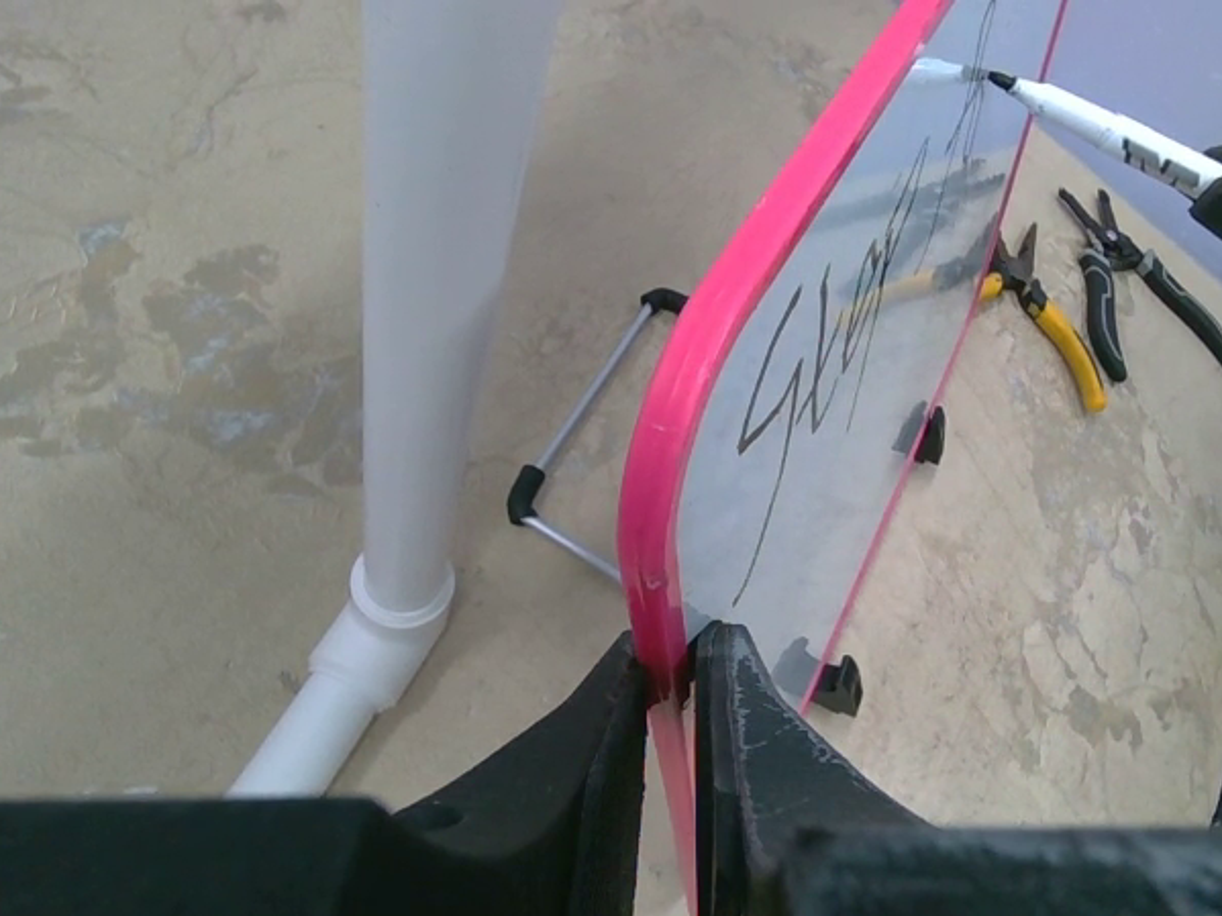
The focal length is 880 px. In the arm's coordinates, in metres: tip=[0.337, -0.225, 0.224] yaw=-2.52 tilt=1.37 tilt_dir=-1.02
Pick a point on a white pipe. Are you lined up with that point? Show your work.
White pipe: at (457, 56)
Where the gripper would land if lowered vertically: (686, 641)
Gap right in the image ~ -0.050 m
Gap up in the image ~ 0.062 m
Image right, in the arm's axes = (cos(yaw), sin(yaw)) = (cos(-2.52), sin(-2.52)) = (-0.813, -0.582)
Image up, in the arm's axes = (-sin(yaw), cos(yaw)) = (0.582, -0.813)
Move = gap right * image right + gap up * image up = -0.050 * (-0.813, -0.582) + 0.062 * (0.582, -0.813) = (0.077, -0.021) m
Target = tip + move = (0.337, -0.225) + (0.077, -0.021) = (0.414, -0.246) m
Length of the move = sqrt(0.077**2 + (-0.021)**2) = 0.080 m
Lined up (within 0.02 m)? 0.080 >= 0.02, so no
